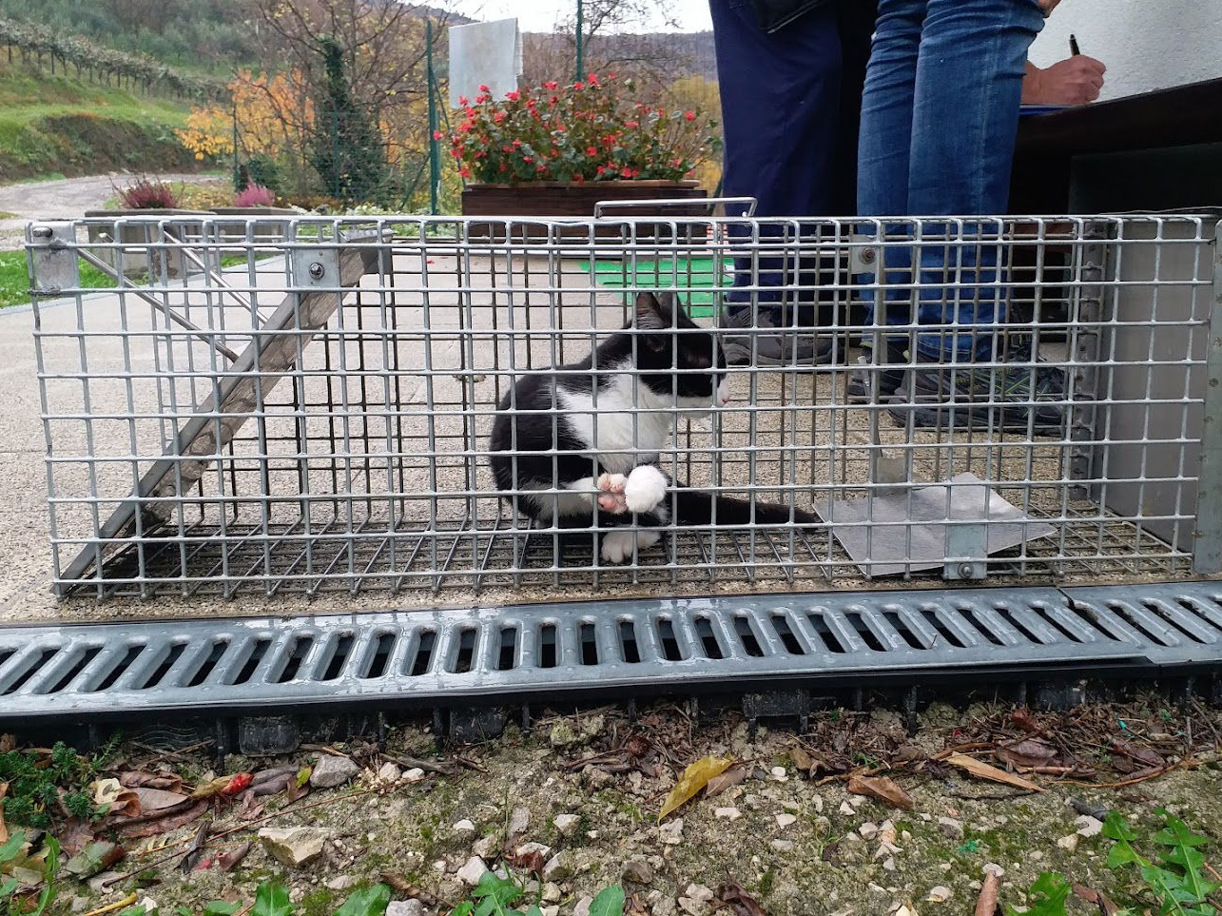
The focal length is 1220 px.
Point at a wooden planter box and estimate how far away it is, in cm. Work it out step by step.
Location: (578, 208)
Edge pixels: (463, 211), (707, 208)
Size in the image = sqrt((707 - 463)^2 + (211 - 208)^2) = 244 px
Actual size ≈ 76.1 cm
Depth = focal length * actual size / size in the image = 1220 * 76.1 / 244 = 380.5 cm
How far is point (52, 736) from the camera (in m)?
0.976
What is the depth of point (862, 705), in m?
1.033
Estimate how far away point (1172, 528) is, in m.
1.240
